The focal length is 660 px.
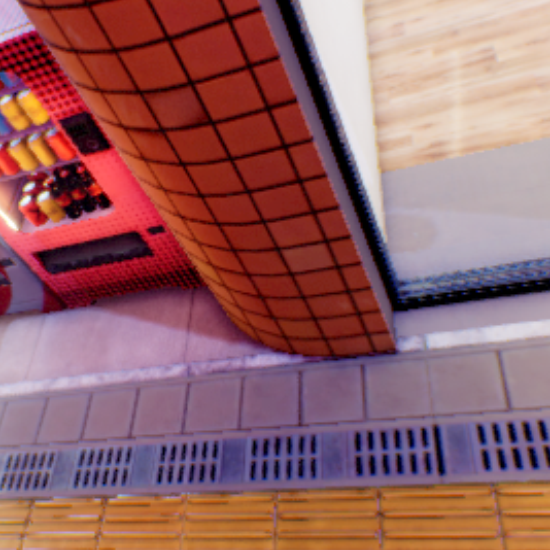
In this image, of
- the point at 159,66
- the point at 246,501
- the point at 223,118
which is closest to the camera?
the point at 159,66

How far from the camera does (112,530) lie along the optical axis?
359cm

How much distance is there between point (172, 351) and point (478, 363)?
1797 mm

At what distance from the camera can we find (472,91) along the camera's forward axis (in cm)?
475

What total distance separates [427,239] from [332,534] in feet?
5.84

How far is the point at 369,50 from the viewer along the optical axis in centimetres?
543

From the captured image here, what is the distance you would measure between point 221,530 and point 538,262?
7.02 feet

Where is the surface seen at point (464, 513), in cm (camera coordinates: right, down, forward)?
(80, 103, 313)

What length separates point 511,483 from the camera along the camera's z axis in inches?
124

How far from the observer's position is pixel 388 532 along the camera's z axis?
10.4 ft

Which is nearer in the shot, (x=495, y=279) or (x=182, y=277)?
(x=495, y=279)

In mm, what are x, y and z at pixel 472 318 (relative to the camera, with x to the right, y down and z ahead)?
(1011, 212, 3702)

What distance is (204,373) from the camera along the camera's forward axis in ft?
13.2

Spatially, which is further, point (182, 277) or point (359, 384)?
point (182, 277)

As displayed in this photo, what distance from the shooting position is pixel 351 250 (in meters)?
3.03

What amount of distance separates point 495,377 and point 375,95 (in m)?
2.47

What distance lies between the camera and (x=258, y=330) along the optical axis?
12.5 feet

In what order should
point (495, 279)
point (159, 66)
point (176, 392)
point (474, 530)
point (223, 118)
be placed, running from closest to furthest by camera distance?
point (159, 66) → point (223, 118) → point (474, 530) → point (495, 279) → point (176, 392)

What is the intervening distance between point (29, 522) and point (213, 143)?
259 cm

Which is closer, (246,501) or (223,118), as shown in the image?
(223,118)

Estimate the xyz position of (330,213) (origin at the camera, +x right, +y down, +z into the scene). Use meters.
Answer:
(0.22, -0.27, 2.84)

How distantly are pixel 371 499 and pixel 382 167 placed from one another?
2.22 meters

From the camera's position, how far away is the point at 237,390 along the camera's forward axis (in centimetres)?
387
